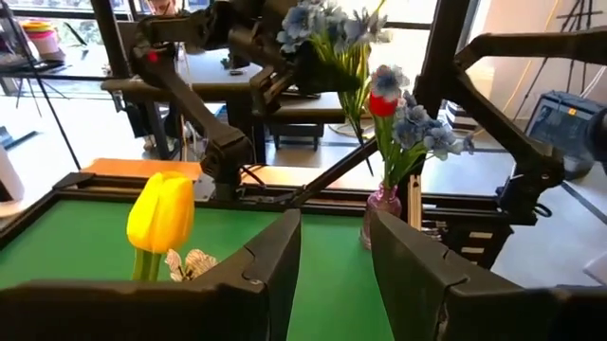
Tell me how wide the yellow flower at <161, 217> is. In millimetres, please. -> 32 mm wide.
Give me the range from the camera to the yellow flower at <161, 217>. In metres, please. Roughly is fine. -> 0.16 m, roughly.
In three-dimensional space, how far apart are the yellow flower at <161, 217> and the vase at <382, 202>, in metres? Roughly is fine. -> About 0.41 m apart.
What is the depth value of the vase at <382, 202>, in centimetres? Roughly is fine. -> 52 cm.
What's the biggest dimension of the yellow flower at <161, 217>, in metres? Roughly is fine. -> around 0.04 m
